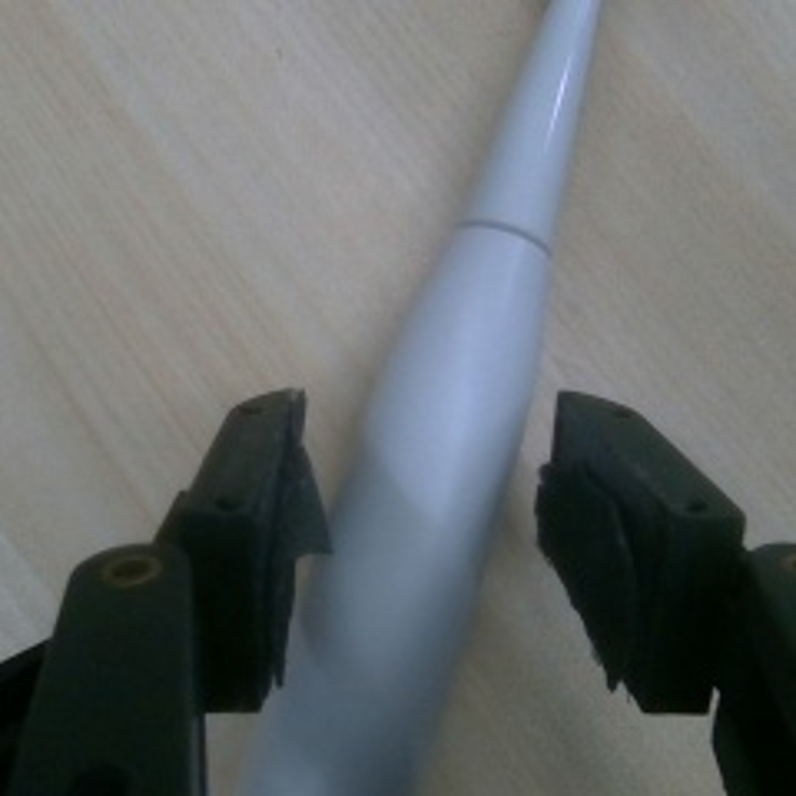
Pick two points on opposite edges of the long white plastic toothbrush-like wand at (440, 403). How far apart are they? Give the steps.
Actual size ≈ 2.0 cm
Opposite edges: (378, 383), (523, 431)
Size in the image = √((523 − 378)² + (431 − 383)²) = 153 px
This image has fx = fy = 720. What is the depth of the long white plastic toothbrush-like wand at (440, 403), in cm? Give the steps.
Depth = focal length × actual size / size in the image = 720 × 2.0 / 153 = 9.4 cm
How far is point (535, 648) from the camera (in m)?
0.121
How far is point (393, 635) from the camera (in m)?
0.088
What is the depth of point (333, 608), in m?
0.089
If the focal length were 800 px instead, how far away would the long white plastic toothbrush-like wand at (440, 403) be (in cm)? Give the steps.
Depth = focal length × actual size / size in the image = 800 × 2.0 / 153 = 10.5 cm
